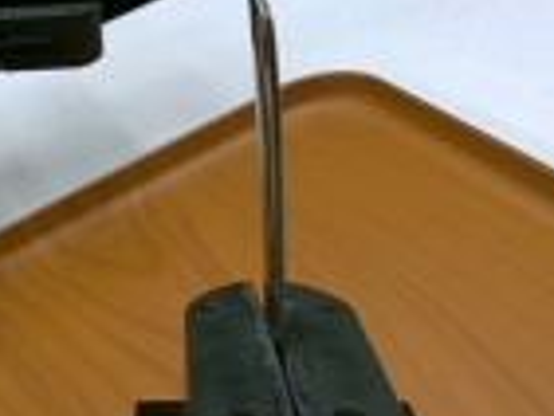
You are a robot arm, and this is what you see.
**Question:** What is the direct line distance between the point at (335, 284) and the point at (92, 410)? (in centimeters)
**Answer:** I get 9.3 cm.

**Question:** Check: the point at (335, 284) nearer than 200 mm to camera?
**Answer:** No

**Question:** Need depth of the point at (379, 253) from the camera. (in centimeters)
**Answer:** Close to 30.6 cm.

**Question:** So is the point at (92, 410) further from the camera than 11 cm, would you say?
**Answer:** Yes

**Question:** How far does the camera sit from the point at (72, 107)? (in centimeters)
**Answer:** 45.9 cm or so.

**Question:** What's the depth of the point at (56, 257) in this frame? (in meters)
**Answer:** The point at (56, 257) sits about 0.349 m away.

